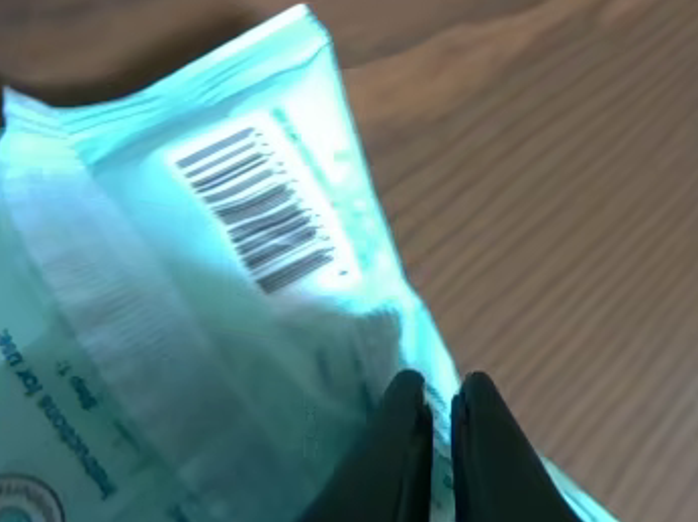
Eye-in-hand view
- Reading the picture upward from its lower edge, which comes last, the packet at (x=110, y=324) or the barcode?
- the barcode
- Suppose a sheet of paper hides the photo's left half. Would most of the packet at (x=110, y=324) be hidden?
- yes
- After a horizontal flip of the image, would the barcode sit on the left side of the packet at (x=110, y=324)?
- yes
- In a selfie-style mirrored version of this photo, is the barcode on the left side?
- no
